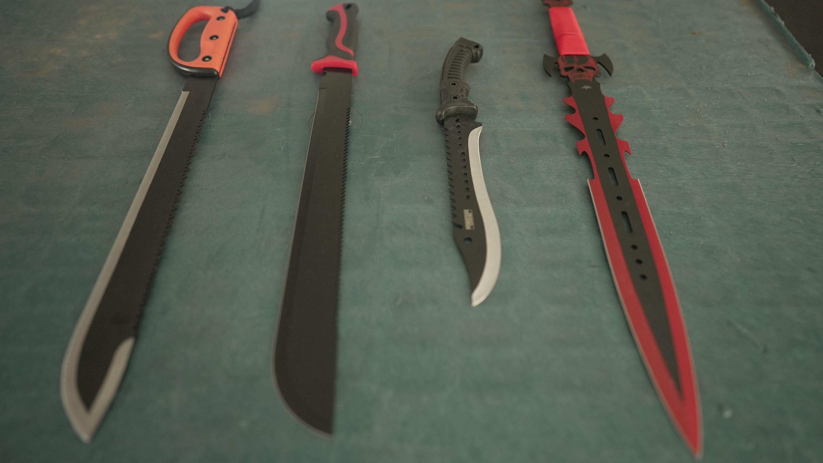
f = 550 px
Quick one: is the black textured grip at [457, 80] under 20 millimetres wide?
no
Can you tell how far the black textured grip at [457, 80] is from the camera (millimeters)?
670
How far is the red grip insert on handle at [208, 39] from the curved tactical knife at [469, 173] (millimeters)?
398
